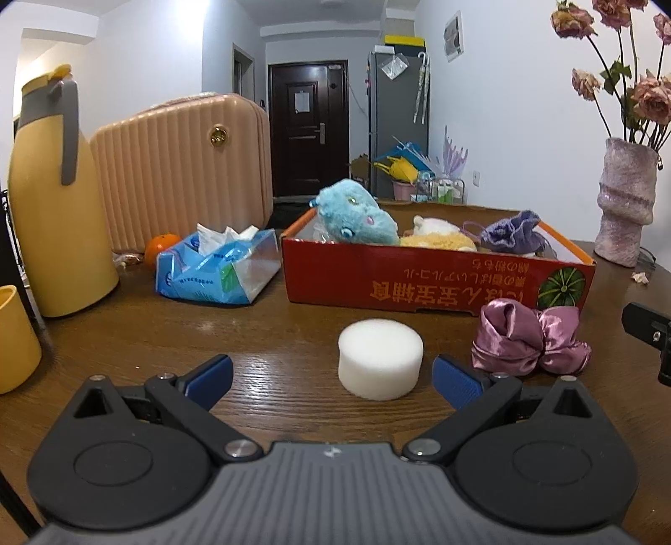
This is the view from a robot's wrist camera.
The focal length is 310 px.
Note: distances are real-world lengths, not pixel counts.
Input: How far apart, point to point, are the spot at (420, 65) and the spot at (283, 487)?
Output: 322.4 cm
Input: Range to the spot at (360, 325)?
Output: 23.4 cm
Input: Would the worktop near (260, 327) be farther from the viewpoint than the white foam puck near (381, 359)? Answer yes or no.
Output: yes
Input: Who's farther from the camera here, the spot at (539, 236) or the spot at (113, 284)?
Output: the spot at (113, 284)
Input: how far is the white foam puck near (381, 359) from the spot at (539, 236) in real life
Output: 24.1 cm
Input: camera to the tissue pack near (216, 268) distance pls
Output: 32.3 cm
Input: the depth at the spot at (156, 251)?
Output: 37.8 cm
